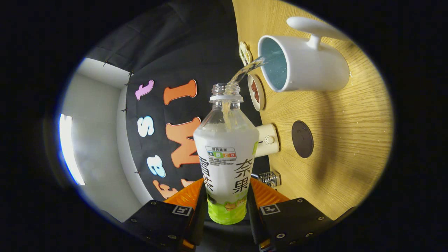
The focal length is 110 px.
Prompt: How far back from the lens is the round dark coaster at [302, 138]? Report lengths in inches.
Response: ~9.2in

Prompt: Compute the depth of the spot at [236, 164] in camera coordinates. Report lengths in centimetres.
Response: ~8.6cm

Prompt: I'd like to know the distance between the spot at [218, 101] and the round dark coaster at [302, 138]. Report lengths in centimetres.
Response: ~24.2cm

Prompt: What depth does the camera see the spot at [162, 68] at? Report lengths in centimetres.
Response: ~79.4cm

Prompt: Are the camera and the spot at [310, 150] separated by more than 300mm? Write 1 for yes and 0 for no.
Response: 0

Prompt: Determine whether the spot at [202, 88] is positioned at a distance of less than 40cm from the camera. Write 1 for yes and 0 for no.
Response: 0

